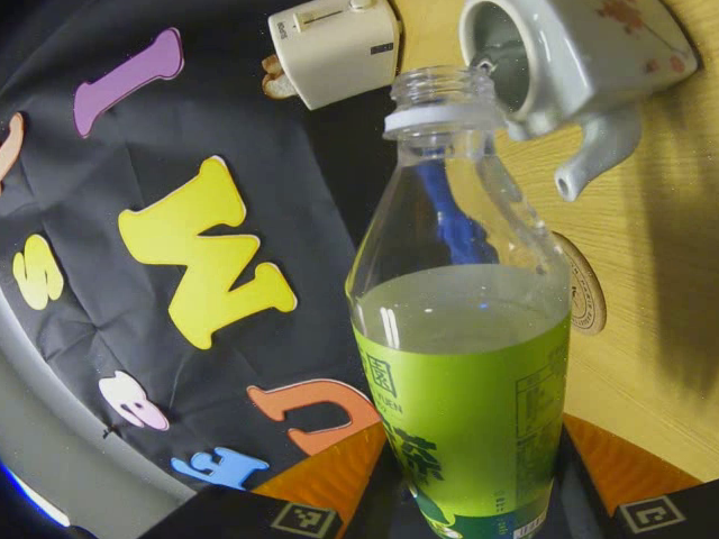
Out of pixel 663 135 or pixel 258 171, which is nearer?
pixel 663 135

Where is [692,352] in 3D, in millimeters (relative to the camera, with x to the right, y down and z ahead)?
(195, 60, 141)

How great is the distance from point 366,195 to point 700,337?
1.737ft

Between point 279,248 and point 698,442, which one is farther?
point 279,248

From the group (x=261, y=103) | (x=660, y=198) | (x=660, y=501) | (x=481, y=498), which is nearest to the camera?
(x=660, y=501)

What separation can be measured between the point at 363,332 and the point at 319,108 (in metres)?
0.576

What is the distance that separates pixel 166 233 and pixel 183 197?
0.278 feet

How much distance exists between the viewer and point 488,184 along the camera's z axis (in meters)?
0.085

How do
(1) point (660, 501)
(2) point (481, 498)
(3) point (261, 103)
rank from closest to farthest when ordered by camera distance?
(1) point (660, 501) < (2) point (481, 498) < (3) point (261, 103)

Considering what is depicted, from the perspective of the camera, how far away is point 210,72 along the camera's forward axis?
1.739 ft

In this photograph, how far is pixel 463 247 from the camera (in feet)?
0.267

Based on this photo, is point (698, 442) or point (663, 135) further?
point (698, 442)

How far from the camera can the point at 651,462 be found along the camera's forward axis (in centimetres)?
6.7

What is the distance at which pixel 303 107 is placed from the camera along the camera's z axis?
22.15 inches

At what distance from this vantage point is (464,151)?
86 millimetres

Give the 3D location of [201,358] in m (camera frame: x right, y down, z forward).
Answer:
(-0.357, 0.209, 0.711)

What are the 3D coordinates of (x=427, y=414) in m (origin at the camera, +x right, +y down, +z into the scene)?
(0.016, 0.043, 0.086)

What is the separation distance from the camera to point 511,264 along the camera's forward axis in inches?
3.14

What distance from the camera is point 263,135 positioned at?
1.896 feet

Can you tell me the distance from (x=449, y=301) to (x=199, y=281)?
2.175 ft

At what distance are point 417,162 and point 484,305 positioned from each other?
0.150ft

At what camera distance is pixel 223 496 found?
77 mm

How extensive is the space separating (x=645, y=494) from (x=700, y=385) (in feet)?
0.543
